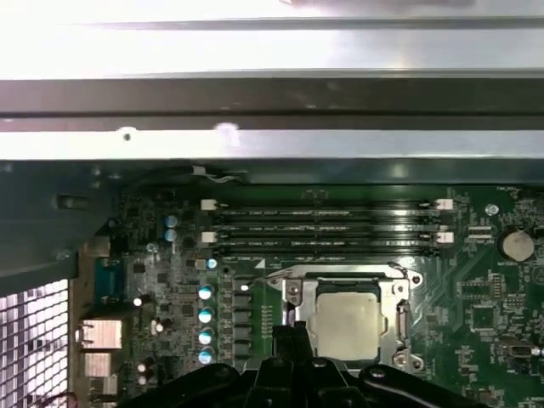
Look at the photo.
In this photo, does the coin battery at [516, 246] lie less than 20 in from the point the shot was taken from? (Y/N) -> Y
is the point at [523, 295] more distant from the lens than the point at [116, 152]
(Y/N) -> Y
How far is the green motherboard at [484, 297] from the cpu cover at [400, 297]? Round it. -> 2 in
